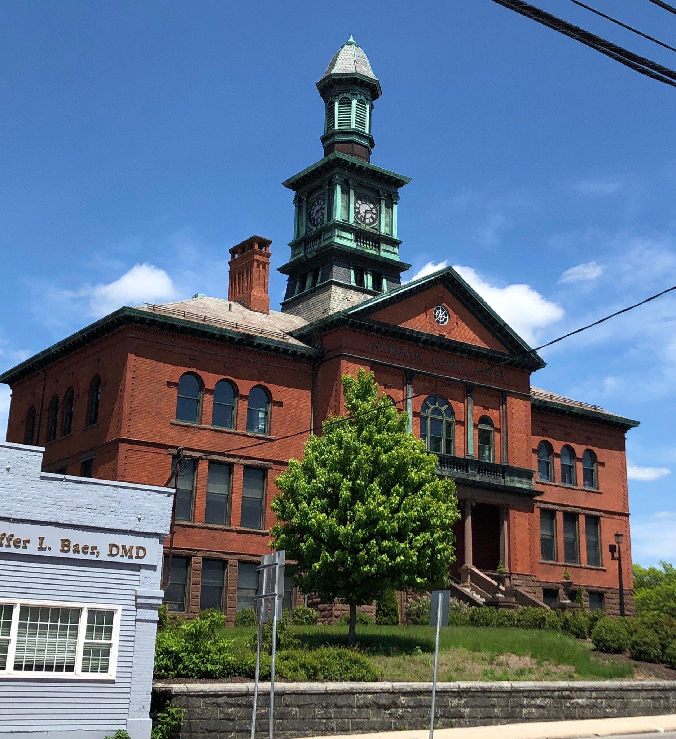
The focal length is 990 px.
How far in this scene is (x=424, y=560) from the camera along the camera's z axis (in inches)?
1182

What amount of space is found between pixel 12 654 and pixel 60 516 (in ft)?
8.90

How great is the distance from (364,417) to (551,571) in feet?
63.0

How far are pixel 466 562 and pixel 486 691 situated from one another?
59.1 feet

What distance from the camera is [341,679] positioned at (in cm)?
2394

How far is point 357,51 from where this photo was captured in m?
56.2

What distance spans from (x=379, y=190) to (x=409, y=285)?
37.6 ft

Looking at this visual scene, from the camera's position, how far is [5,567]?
61.5 ft

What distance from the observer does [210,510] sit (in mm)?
38344

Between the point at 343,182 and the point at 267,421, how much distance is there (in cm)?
1633

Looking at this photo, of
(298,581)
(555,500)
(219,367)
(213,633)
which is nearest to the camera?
(213,633)

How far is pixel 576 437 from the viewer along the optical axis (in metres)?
51.1

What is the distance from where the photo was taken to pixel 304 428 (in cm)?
4134

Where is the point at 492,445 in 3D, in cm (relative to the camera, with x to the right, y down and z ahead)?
(698, 342, 4475)

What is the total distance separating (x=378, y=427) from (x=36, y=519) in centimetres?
1505

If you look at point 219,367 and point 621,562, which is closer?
point 219,367

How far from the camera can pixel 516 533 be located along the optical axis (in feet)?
145

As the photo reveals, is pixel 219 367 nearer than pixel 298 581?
No

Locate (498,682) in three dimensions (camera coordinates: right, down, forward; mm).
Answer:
(4013, 7805, 24797)

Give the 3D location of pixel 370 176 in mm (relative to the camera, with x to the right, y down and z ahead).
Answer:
(1706, -10168, 52469)

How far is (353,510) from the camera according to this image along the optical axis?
30156 millimetres

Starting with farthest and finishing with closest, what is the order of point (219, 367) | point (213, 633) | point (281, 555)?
point (219, 367) > point (213, 633) > point (281, 555)
